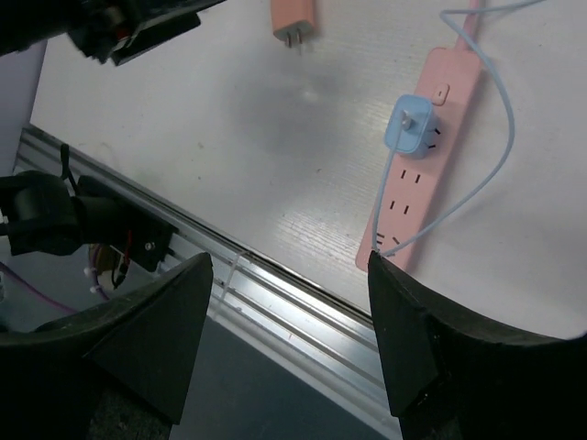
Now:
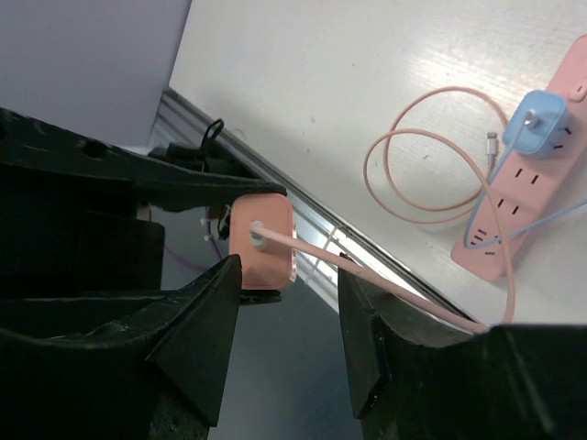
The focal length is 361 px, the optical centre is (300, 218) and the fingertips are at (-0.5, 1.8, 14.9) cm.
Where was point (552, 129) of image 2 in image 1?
[424, 129]
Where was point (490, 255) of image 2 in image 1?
[391, 257]
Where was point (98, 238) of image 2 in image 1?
out of view
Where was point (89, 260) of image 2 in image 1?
out of view
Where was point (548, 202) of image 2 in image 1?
[432, 198]
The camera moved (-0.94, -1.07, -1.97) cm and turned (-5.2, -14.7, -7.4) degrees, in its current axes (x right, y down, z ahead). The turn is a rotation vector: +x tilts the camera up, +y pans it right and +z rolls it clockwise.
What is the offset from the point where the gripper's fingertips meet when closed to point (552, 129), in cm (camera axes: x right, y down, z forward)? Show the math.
Match in image 1: (424, 129)
Lens distortion: small
Without the rotation = (424, 129) rotated by (5.2, 14.7, 7.4) degrees = (561, 104)
Shift in y = 104 - 129 = -25 px
Pixels from centre = 104 - 218 = -114 px
Depth = (focal length × move down - pixels from centre × move ahead) / shift = (361 × (-1.07) - (-114) × (-1.97)) / (-25) = (-386.27 - 224.58) / (-25) = -610.85 / (-25) = 24.4 cm
Right of the camera ≈ 17.2 cm
Down from the camera ≈ -6.1 cm
From the fingertips = (right, down, depth) - fingertips = (17.2, -6.1, 24.4) - (-0.5, 1.8, 14.9) = (17.7, -7.9, 9.5) cm
Between the fingers? no
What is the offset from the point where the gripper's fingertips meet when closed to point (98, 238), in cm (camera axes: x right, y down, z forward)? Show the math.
Match in image 1: out of view, so can't triangulate
Depth by eye ≈ 16.9 cm
Right of the camera ≈ -9.6 cm
Down from the camera ≈ 1.0 cm
From the fingertips = (right, down, depth) - fingertips = (-9.6, 1.0, 16.9) - (-0.5, 1.8, 14.9) = (-9.1, -0.8, 2.0) cm
Between the fingers? no
